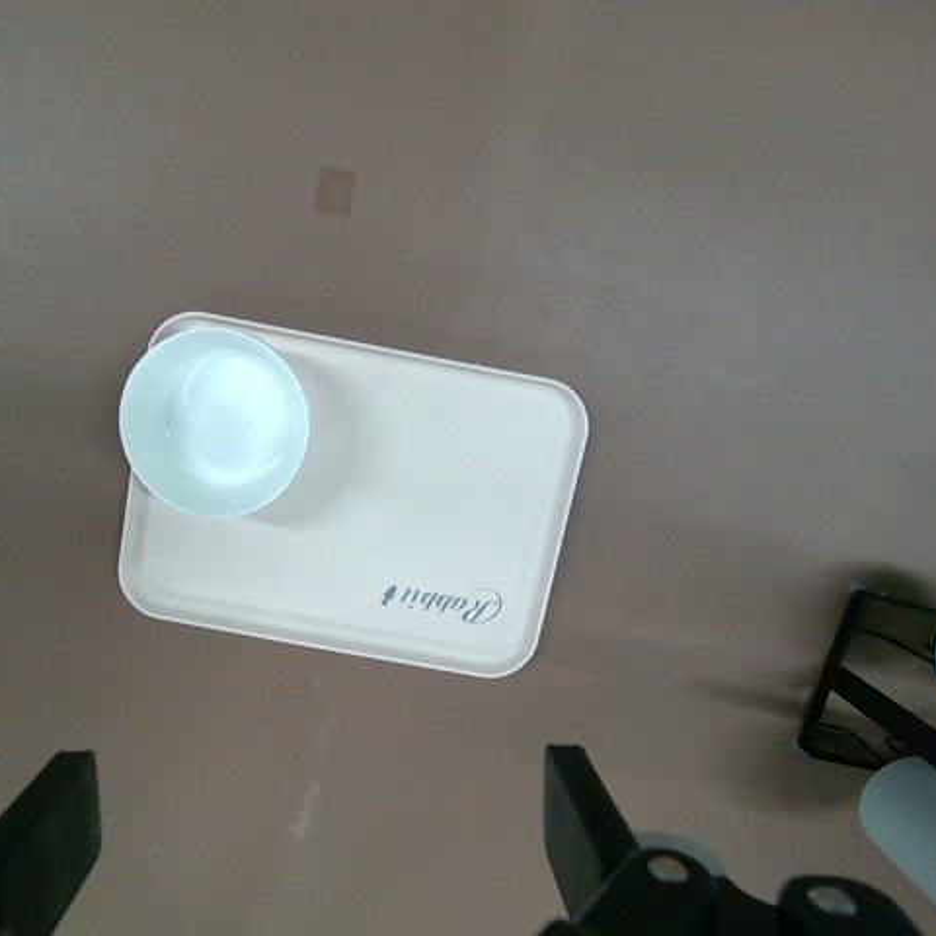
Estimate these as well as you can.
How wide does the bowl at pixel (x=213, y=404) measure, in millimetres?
117 millimetres.

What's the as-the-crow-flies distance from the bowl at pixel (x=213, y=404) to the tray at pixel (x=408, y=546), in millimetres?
169 millimetres.

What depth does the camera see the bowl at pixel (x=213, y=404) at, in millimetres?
511 millimetres.

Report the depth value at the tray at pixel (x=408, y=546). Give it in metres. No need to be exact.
0.54 metres.

